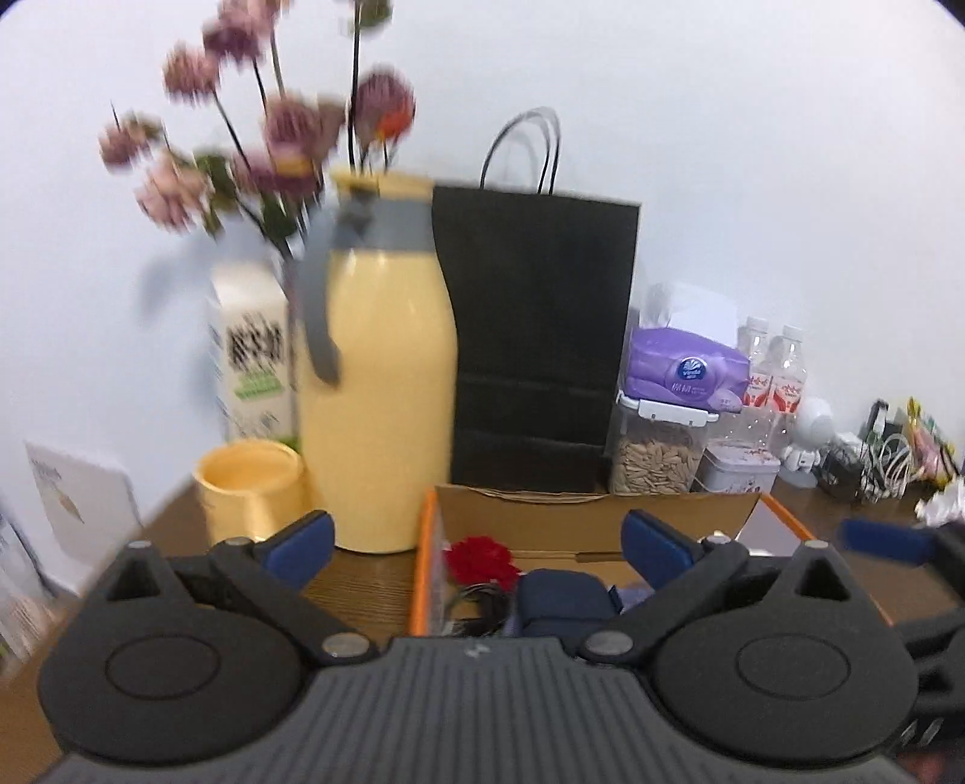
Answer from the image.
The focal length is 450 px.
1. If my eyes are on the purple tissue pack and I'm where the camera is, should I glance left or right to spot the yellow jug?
left
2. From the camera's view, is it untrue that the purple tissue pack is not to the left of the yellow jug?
no
